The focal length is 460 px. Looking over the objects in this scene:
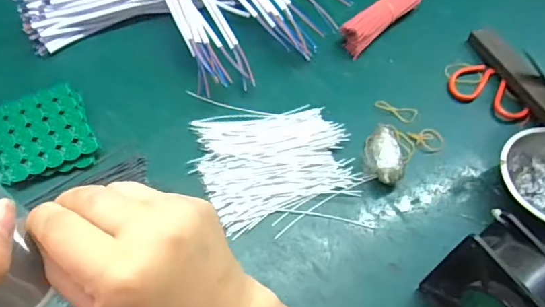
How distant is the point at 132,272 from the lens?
17.2cm

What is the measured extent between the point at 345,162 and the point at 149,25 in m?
0.320

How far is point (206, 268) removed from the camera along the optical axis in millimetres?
198

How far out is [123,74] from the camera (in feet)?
1.841

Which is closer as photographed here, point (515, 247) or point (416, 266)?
point (515, 247)

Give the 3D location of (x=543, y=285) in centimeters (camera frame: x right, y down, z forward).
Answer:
(18.7, 9.2, 32.5)

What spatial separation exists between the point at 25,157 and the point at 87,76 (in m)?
0.135

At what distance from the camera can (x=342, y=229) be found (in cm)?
46.9

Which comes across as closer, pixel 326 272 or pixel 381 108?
pixel 326 272

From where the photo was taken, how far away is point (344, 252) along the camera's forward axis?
455 mm

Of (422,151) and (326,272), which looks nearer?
(326,272)

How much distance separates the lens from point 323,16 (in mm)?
630

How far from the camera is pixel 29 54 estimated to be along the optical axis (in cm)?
56.7

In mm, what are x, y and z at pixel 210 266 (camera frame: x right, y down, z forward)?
(-28, 51, 201)

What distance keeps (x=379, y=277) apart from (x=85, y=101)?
0.376 m

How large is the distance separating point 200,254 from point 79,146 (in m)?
0.337

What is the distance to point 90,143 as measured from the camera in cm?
48.4

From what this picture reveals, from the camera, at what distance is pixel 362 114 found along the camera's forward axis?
1.872 feet

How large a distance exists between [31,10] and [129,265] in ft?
1.671

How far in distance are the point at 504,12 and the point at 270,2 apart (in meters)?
0.380

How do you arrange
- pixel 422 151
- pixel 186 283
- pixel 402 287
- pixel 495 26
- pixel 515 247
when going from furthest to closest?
pixel 495 26 > pixel 422 151 > pixel 402 287 > pixel 515 247 > pixel 186 283

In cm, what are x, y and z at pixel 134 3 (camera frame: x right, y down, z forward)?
(-18.2, -19.5, 60.4)

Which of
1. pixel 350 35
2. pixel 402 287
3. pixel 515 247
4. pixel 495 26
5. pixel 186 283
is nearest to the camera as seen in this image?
pixel 186 283
